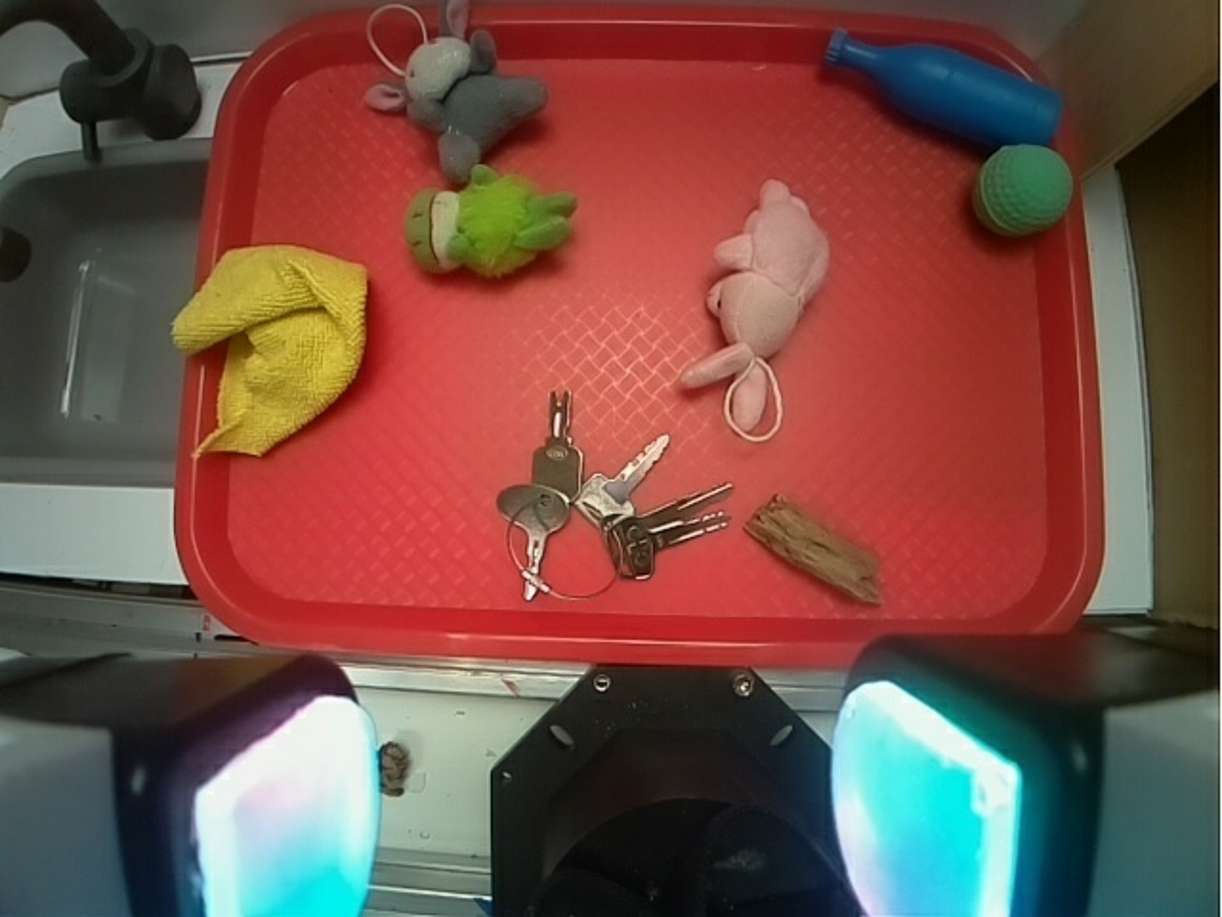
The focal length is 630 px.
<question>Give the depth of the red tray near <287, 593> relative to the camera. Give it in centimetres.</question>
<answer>Looks like 29.5 centimetres.</answer>
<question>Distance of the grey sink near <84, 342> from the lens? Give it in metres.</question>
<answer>Depth: 0.315 metres.</answer>
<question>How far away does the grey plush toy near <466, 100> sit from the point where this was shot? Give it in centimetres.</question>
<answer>It's about 28.2 centimetres away.</answer>
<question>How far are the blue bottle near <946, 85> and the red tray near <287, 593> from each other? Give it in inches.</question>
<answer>Roughly 15.3 inches.</answer>
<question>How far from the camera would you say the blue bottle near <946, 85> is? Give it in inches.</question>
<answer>I'd say 10.8 inches.</answer>
